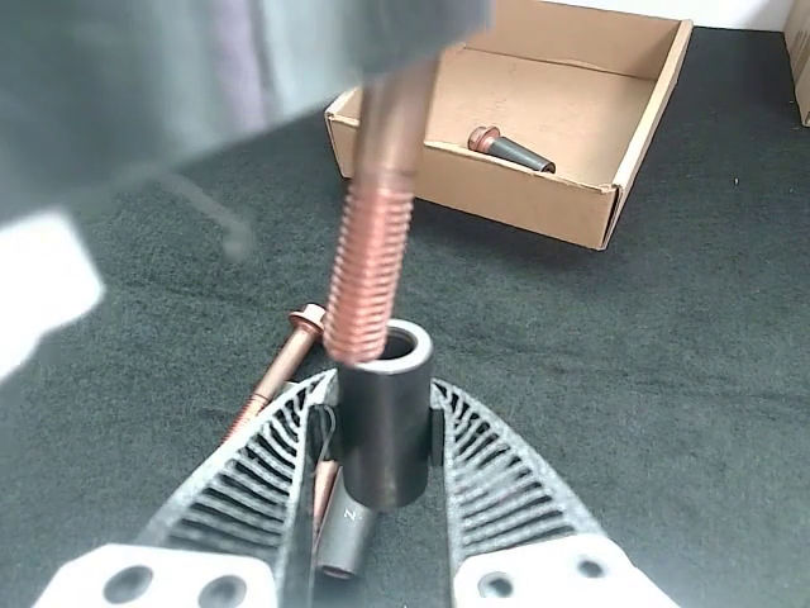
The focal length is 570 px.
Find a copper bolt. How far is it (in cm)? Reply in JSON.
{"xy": [395, 108], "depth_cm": 9.1}
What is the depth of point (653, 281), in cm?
26.3
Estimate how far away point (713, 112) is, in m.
0.336
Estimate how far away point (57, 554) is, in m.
0.221
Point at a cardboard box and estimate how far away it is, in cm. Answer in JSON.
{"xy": [575, 81], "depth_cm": 36.4}
